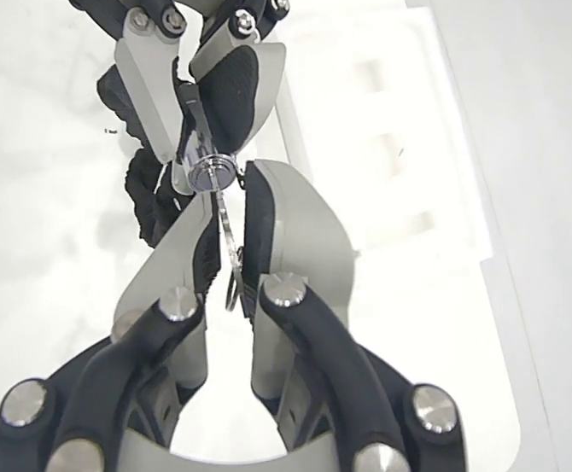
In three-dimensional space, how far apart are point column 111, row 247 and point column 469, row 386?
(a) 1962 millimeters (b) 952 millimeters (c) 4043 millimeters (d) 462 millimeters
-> (d) 462 millimeters
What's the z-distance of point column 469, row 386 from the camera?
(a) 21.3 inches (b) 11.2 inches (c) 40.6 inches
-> (a) 21.3 inches
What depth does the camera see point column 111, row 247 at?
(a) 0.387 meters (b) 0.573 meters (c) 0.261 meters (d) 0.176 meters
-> (a) 0.387 meters
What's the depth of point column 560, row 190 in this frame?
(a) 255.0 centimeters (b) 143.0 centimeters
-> (b) 143.0 centimeters
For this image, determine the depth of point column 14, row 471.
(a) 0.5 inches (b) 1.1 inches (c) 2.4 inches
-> (c) 2.4 inches
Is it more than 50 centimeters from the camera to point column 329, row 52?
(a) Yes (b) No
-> (b) No
